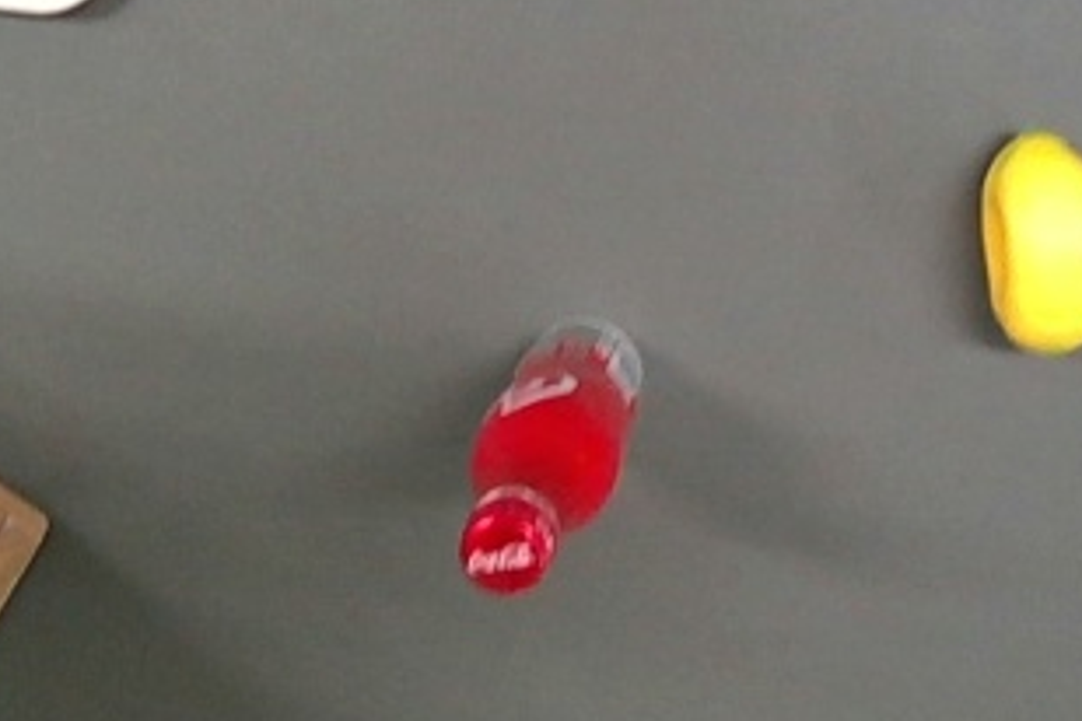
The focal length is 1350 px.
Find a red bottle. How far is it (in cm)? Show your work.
Pixel: (551, 439)
Edges: (478, 434), (614, 479)
Size in pixels = √((614 − 478)² + (479 − 434)²) = 143 px
Real size ≈ 4.9 cm
Depth = focal length × real size ÷ size in pixels = 1350 × 4.9 ÷ 143 = 46.3 cm
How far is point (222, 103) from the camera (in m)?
0.561
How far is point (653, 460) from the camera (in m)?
0.583
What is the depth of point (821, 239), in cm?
55.6
